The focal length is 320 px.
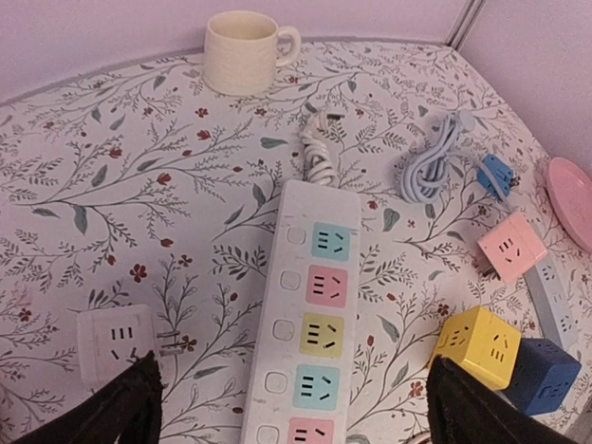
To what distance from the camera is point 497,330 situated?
237 millimetres

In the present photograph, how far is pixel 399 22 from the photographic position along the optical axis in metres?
0.567

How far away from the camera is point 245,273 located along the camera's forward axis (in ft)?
0.944

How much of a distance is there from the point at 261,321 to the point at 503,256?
25.1 centimetres

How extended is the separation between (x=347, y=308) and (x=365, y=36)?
1.821 ft

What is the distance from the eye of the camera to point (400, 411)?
0.812 ft

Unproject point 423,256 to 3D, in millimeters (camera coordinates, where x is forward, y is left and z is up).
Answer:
(331, -138, -38)

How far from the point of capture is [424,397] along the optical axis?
0.842ft

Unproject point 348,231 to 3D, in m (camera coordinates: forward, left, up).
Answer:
(0.293, -0.048, -0.009)

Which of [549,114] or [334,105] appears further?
[549,114]

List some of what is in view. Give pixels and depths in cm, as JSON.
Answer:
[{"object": "white cube plug", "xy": [117, 342], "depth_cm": 18.6}]

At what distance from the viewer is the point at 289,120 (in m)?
0.393

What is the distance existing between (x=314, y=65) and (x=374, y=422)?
47.8 cm

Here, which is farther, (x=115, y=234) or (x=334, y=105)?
(x=334, y=105)

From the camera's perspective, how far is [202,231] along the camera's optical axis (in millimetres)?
300

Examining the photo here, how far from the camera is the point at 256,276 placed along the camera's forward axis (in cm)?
28.9

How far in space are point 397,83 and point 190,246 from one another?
415 mm

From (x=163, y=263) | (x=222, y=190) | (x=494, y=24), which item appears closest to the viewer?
(x=163, y=263)
